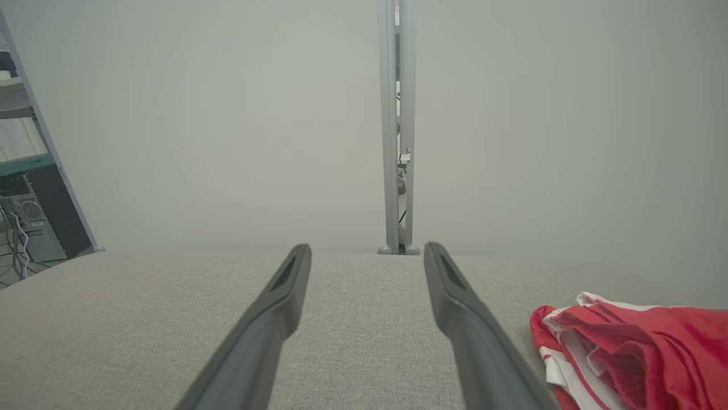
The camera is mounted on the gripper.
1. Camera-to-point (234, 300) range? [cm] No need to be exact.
About 35 cm.
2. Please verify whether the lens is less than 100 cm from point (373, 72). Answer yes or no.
Yes.
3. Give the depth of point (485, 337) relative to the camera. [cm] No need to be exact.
About 7 cm.
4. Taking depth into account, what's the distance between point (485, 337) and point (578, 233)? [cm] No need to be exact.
About 76 cm.
